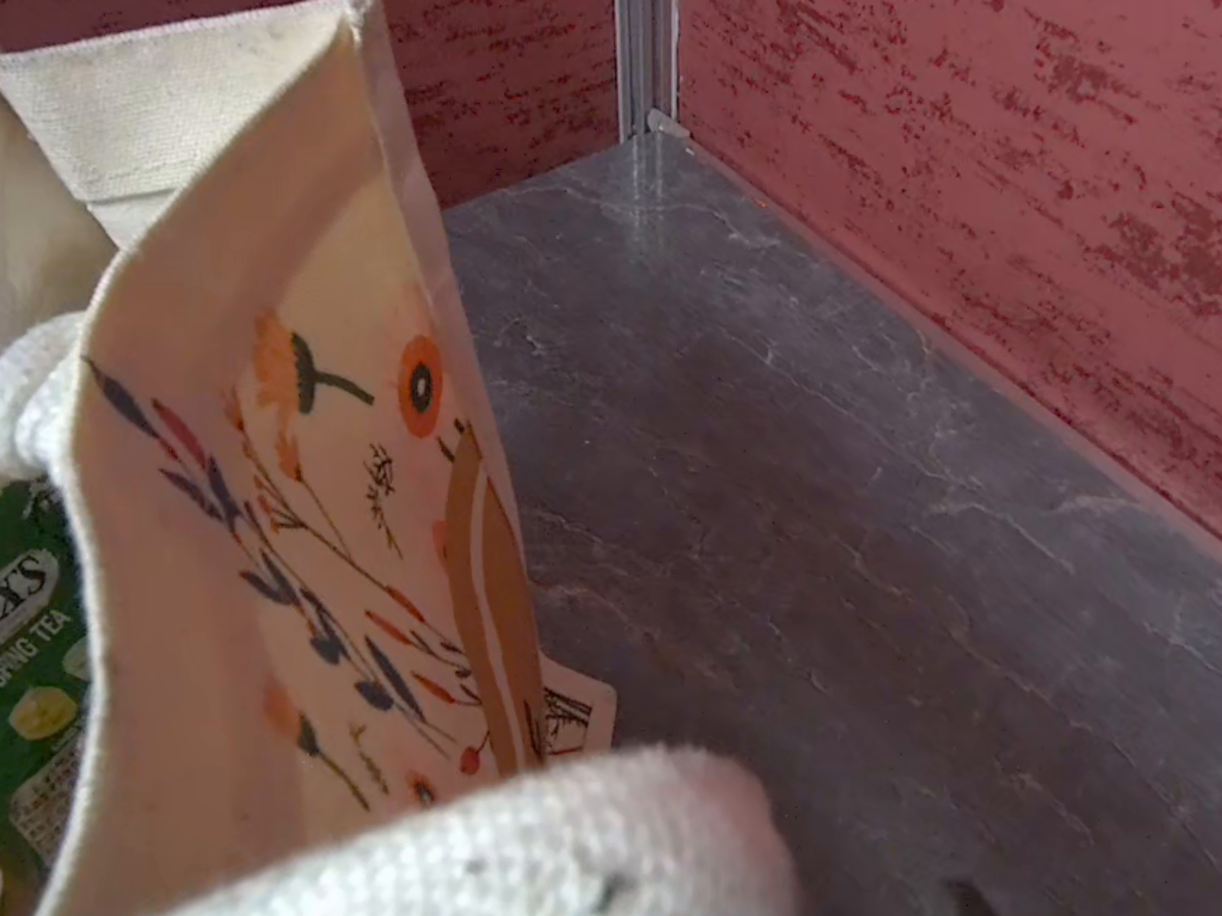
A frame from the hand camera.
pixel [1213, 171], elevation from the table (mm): 156
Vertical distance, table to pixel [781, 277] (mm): 0
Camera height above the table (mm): 381
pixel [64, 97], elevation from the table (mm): 283
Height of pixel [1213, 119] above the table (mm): 176
